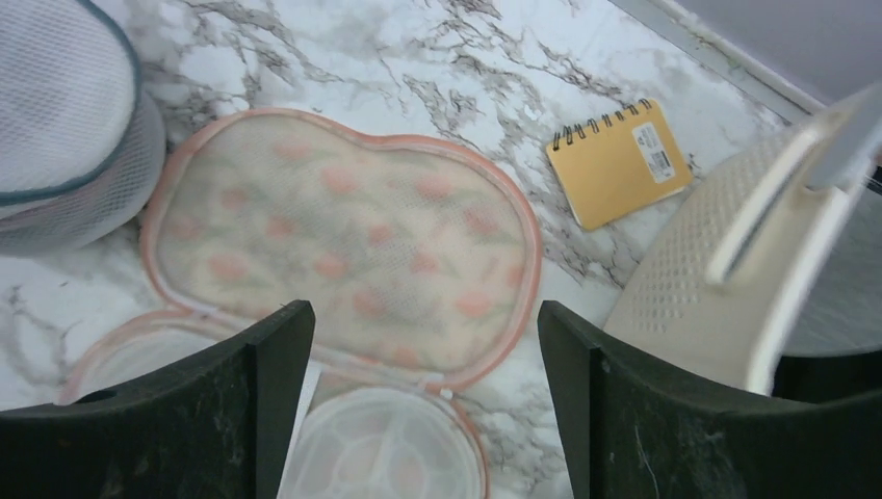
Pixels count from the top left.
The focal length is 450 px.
For the fingers to line up with the yellow spiral notebook, the hand should shift 6.1 inches right.
In the gripper's forward direction, the gap from the tips to the yellow spiral notebook measures 8.5 inches.
